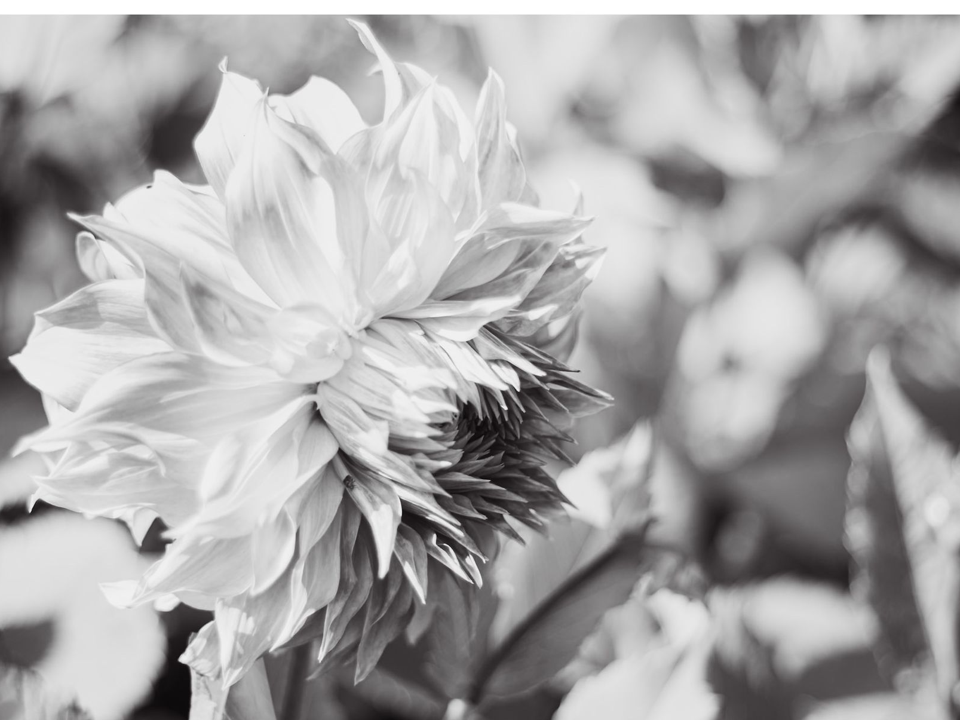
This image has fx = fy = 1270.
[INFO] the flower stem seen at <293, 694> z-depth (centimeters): 33.7
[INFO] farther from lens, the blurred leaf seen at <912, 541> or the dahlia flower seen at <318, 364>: blurred leaf
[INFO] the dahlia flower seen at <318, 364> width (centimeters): 14.8
